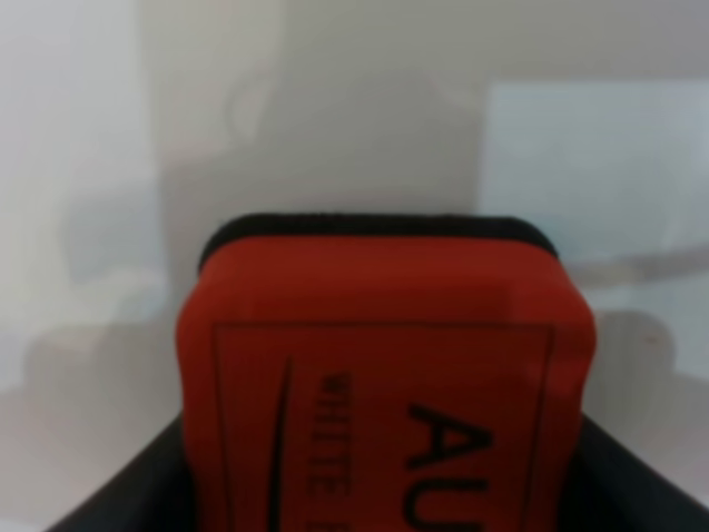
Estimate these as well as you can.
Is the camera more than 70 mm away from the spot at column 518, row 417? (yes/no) Yes.
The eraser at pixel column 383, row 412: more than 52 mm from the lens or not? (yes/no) Yes.
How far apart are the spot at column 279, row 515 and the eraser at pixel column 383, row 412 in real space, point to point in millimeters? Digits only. 23
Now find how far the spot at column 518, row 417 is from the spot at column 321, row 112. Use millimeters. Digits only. 53
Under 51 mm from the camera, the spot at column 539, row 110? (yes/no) No.
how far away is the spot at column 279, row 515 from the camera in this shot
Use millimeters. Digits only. 98
